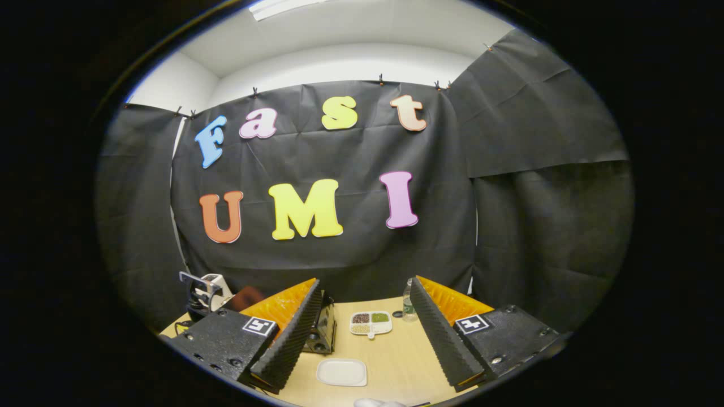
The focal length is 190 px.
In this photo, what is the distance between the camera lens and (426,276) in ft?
2.781

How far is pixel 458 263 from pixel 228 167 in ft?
4.573

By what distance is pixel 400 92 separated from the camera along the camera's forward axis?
0.908m

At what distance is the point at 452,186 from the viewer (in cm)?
87.3

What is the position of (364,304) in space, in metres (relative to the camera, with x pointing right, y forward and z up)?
(0.008, 0.717, -0.510)

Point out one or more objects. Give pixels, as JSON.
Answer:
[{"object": "flat white plate", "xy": [341, 372]}]

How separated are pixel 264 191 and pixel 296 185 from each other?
0.547 ft

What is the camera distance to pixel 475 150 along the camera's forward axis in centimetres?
77.5

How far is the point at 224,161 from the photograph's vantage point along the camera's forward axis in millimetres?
739

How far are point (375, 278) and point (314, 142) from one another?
2.715 feet

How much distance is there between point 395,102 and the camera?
89.3 centimetres

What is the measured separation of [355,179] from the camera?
850 mm

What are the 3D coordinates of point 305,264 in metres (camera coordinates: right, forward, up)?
(-0.269, 0.778, -0.310)

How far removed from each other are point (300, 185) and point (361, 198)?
0.994ft

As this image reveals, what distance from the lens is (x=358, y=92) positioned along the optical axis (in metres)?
0.885
